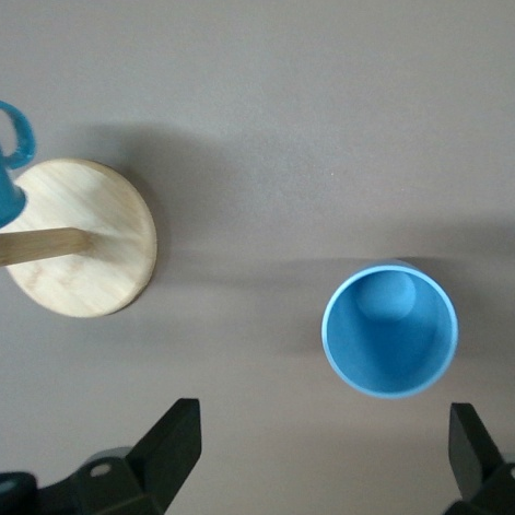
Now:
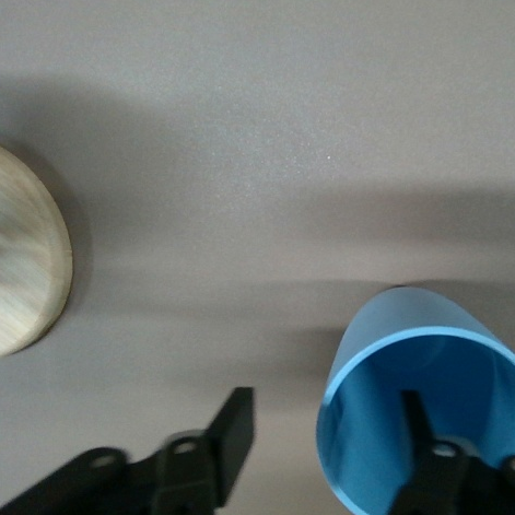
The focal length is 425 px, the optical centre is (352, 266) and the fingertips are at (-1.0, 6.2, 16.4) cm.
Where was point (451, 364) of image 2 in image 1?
[416, 315]
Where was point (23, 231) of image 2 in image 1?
[127, 225]
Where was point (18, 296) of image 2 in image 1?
[121, 271]
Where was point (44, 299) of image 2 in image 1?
[139, 272]
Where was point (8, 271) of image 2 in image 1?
[116, 253]
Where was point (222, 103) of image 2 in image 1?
[260, 139]
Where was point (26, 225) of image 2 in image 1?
[130, 222]
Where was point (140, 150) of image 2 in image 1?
[205, 171]
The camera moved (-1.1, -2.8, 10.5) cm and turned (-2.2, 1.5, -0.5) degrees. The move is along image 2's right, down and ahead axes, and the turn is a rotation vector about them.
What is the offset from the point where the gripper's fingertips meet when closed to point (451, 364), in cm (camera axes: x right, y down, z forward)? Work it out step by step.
Same point in image 1: (416, 315)
Lens distortion: small
Corrected for the turn = (416, 315) rotated by (2.2, -1.5, 0.5) degrees = (404, 299)
Shift in y = 299 - 364 = -65 px
Pixels from centre = 299 - 266 = 33 px
Depth = (focal length * move down - pixels from centre * move ahead) / shift = (425 * (-2.8) - 33 * 10.5) / (-65) = (-1190 - 346.5) / (-65) = -1536.5 / (-65) = 23.6 cm
Right of the camera = (x - centre x) * depth / focal length = (451 - 352) * 23.6 / 425 = 5.5 cm
Down from the camera = (y - centre y) * depth / focal length = (364 - 266) * 23.6 / 425 = 5.4 cm
Offset = (right, down, depth) - fingertips = (5.5, 5.4, 23.6) - (-1.0, 6.2, 16.4) = (6.5, -0.8, 7.2) cm
If I closed now, would that point be between the fingertips? no
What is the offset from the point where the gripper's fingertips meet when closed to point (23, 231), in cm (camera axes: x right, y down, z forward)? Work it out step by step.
Same point in image 1: (127, 225)
Lens distortion: small
Corrected for the turn = (127, 225) rotated by (2.2, -1.5, 0.5) degrees = (112, 206)
Shift in x = 112 - 23 = 89 px
Pixels from centre = 112 - 352 = -240 px
Depth = (focal length * move right - pixels from centre * move ahead) / shift = (425 * (-1.1) - (-240) * 10.5) / 89 = (-467.5 - (-2520)) / 89 = 2052.5 / 89 = 23.1 cm
Right of the camera ~ -18.1 cm
Down from the camera ~ -1.9 cm
Offset = (right, down, depth) - fingertips = (-18.1, -1.9, 23.1) - (-1.0, 6.2, 16.4) = (-17.1, -8.1, 6.7) cm
If I closed now, would that point be between the fingertips? no
